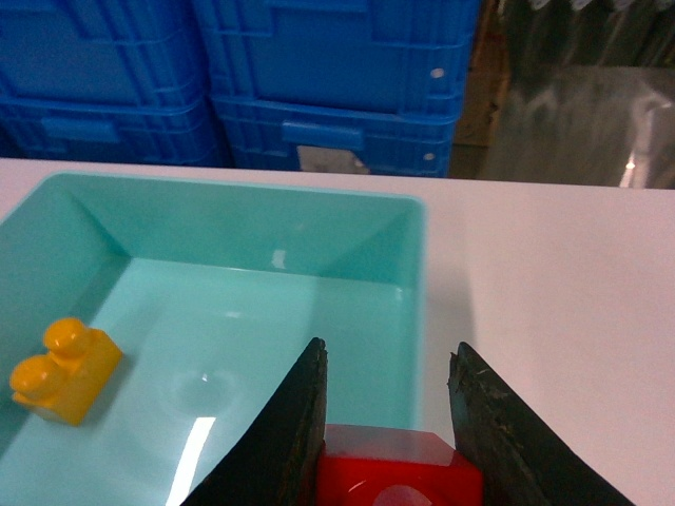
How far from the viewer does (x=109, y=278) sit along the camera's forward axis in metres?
0.396

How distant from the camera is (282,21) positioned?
453 mm

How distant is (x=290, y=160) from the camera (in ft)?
1.945

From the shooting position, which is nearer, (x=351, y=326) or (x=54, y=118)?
(x=351, y=326)

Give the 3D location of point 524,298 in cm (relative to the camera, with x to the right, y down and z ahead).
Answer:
(16.1, 3.2, 37.6)

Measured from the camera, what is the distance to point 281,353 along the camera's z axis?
34.0 cm

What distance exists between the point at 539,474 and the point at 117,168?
1.902ft

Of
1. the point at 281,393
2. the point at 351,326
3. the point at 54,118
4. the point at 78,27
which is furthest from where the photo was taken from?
the point at 54,118

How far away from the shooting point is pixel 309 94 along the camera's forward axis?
51.2cm

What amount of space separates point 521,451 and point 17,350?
0.378m

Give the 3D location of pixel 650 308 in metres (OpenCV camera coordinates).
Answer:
(0.268, 0.040, 0.367)

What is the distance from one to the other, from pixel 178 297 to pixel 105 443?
128mm

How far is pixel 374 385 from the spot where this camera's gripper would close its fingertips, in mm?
230

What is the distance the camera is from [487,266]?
0.402 meters

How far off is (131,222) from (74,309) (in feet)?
0.295

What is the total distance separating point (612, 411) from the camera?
0.309 metres

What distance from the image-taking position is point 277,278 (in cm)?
39.0

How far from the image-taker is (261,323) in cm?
36.0

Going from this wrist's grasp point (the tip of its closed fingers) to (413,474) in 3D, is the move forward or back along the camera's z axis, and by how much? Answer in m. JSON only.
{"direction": "back", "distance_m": 0.030}

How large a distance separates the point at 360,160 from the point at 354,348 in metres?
0.299

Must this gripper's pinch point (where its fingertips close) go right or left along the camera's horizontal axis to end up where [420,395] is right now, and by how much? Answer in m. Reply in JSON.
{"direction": "right", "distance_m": 0.030}

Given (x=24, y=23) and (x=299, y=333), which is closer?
(x=299, y=333)

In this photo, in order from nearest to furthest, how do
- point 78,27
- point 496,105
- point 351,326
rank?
point 351,326 → point 78,27 → point 496,105

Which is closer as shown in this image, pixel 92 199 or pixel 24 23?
pixel 92 199

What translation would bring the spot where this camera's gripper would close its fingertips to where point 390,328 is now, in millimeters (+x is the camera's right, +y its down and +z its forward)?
(30, 32, 250)

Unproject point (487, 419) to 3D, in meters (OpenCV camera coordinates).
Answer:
(0.026, 0.029, 0.077)

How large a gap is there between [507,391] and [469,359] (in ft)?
0.034
